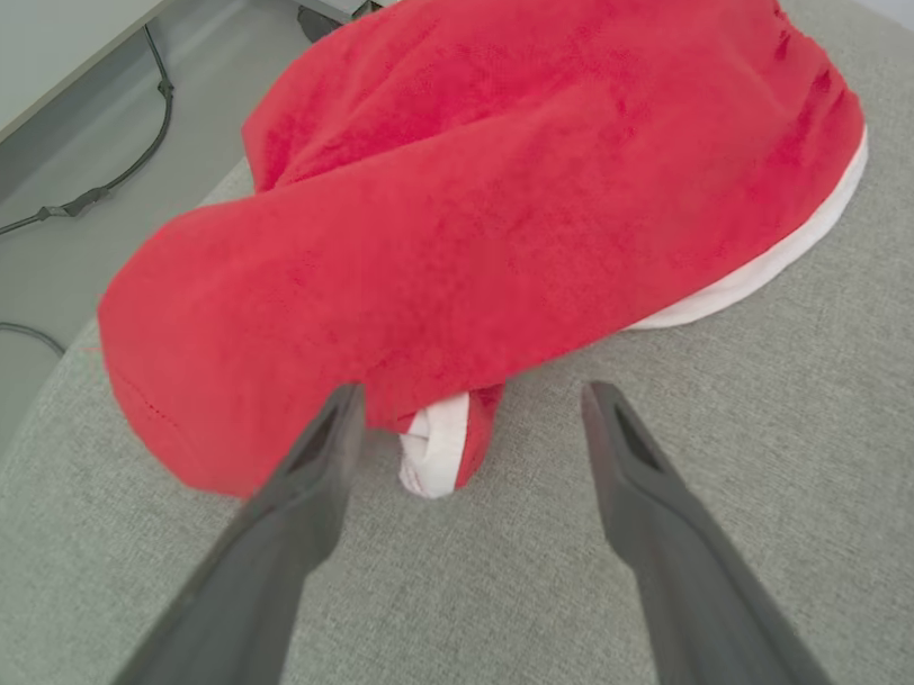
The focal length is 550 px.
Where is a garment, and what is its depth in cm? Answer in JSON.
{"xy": [556, 150], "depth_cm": 16.1}
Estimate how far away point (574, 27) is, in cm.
17.6
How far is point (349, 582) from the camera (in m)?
0.167
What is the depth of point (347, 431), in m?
0.095
